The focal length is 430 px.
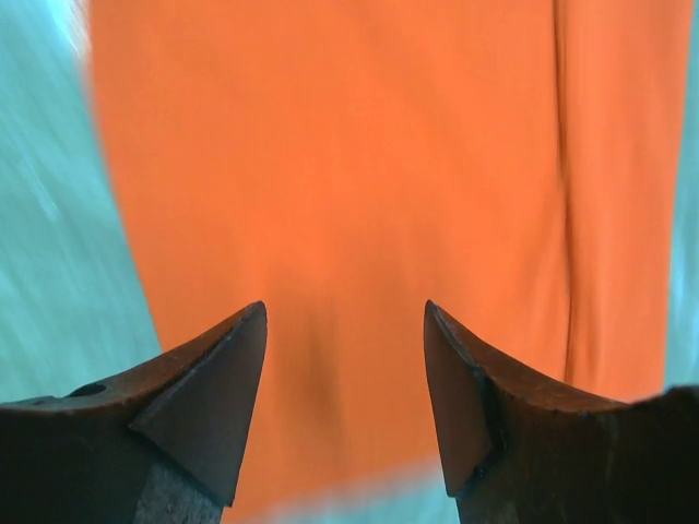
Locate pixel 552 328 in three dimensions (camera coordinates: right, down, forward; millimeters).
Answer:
(138, 49, 305)

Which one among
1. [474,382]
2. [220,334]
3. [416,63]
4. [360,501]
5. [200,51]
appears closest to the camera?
[474,382]

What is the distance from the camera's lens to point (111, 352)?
0.232m

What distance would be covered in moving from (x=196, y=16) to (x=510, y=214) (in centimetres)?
20.3

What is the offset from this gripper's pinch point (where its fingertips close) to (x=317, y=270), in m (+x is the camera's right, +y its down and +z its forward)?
(-0.018, -0.012, 0.099)

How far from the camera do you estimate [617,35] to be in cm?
24.9

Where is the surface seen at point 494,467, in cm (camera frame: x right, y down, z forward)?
(2.2, 3.3, 6.9)

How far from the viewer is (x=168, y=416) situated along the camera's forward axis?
74mm

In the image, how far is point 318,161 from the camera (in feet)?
0.754

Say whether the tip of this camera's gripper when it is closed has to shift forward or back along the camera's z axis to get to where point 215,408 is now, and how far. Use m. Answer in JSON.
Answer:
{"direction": "back", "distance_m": 0.052}

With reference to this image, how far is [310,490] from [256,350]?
0.207 meters

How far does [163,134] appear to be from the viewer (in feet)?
0.682

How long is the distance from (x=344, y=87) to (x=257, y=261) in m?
0.104

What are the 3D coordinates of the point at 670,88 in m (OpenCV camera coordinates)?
(0.204, -0.112, 0.277)

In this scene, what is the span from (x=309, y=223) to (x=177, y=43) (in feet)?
0.351

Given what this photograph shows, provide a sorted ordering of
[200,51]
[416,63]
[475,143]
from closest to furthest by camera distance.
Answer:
[200,51] < [416,63] < [475,143]

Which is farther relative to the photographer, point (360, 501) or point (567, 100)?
point (360, 501)

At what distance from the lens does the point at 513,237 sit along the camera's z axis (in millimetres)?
274

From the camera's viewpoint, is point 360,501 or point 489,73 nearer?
point 489,73

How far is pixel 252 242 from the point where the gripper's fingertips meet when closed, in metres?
0.103

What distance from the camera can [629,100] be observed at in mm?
271

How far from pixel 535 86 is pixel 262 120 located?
15.8 cm

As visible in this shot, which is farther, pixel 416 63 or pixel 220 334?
pixel 416 63

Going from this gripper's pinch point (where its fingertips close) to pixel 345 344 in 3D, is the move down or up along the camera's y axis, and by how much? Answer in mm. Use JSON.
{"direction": "down", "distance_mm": 34}

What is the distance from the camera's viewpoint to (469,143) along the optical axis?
0.248 m

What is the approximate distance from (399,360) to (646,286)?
201 millimetres

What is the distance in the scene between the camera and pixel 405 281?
264mm
